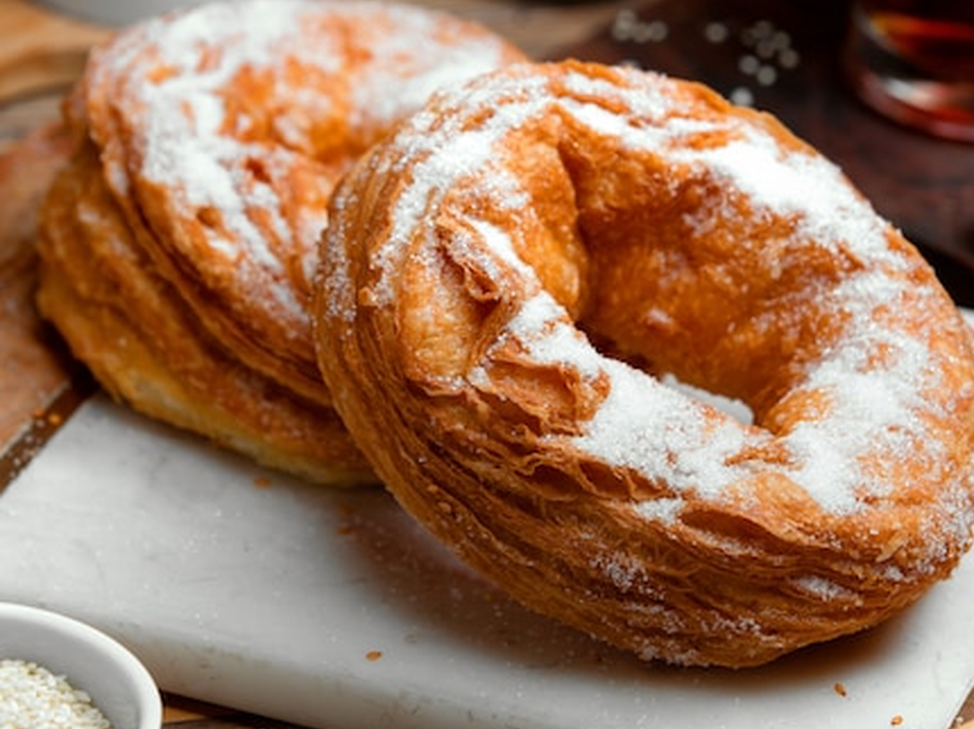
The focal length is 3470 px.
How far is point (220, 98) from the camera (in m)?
0.671
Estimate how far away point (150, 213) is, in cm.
65.3
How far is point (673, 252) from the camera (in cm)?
64.8
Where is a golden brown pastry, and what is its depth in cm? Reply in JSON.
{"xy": [651, 363], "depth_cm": 65.4}
